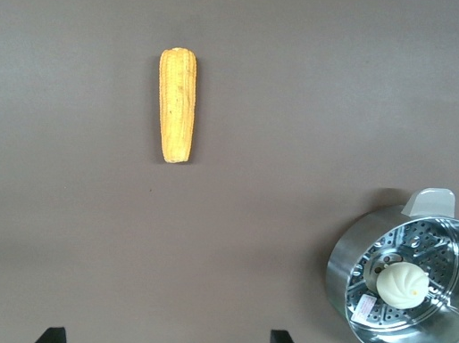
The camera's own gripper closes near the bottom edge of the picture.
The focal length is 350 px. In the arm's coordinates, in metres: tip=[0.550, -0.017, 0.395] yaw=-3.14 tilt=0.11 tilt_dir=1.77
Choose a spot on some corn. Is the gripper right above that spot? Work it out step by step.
Corn: at (177, 82)
Spot straight below the gripper: (179, 193)
Offset right in the image ≈ 0.001 m
Offset up in the image ≈ 0.163 m
Image right, in the arm's axes = (cos(yaw), sin(yaw)) = (cos(-3.14), sin(-3.14)) = (-1.000, -0.002)
Image up, in the arm's axes = (-sin(yaw), cos(yaw)) = (0.002, -1.000)
Move = offset right × image right + offset up × image up = 0.001 × (-1.000, -0.002) + 0.163 × (0.002, -1.000) = (-0.001, -0.163) m
Target = tip + move = (0.550, -0.017) + (-0.001, -0.163) = (0.549, -0.180) m
Length of the move = √((-0.001)² + (-0.163)²) = 0.163 m
Lined up (within 0.02 m)? 0.163 ≥ 0.02, so no
